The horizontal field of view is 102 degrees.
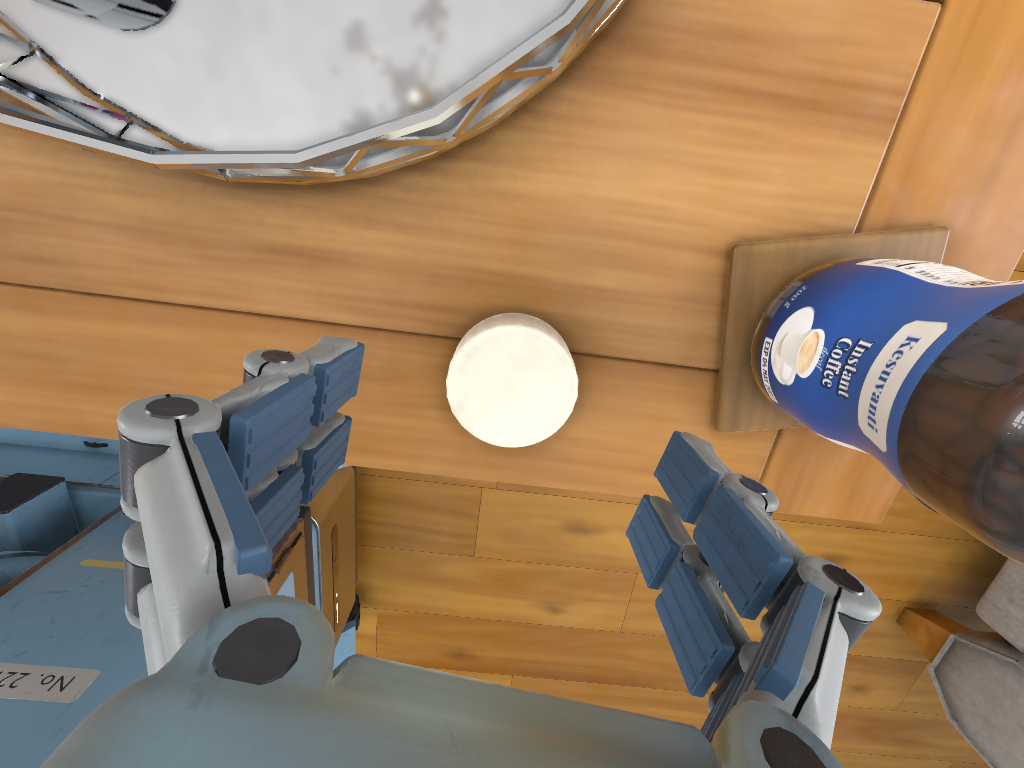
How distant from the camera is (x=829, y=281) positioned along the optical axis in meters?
0.175

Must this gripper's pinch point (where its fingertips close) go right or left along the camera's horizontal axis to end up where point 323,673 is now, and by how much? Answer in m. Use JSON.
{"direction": "left", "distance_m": 0.017}

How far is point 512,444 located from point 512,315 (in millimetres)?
65

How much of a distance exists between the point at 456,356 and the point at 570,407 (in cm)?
6.0

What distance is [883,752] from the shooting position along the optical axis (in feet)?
3.564

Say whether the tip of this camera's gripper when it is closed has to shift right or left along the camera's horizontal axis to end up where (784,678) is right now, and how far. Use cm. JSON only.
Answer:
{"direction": "right", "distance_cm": 4.3}

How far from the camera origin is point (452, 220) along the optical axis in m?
0.198

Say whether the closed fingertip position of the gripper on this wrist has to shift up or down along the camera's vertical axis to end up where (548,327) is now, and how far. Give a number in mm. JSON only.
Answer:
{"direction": "up", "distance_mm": 52}

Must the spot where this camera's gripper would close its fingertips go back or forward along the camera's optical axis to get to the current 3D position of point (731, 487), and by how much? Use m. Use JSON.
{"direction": "back", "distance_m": 0.029}

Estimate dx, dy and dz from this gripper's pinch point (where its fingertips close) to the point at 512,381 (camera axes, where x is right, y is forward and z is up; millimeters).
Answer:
(2, 51, 25)

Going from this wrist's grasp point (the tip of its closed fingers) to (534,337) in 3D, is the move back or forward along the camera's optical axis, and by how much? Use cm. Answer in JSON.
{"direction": "forward", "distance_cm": 4.4}

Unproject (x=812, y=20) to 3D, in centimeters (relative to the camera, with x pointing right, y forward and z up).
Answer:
(12.4, 17.1, 15.0)

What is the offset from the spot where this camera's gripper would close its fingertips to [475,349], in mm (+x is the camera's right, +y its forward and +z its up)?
(-15, 46, 40)

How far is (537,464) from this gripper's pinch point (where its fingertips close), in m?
0.101

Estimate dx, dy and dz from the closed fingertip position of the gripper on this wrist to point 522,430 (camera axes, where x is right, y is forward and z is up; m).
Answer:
(0.007, 0.060, 0.001)

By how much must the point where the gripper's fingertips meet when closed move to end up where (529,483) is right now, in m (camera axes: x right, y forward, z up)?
(0.013, 0.101, -0.035)

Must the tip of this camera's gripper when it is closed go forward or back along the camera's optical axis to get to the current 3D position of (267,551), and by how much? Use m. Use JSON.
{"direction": "back", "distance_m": 0.090}

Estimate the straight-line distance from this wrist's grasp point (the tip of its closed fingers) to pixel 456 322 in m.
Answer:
0.092

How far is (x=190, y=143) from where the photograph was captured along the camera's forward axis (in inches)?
7.09

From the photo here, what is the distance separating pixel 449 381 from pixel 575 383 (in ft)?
0.198
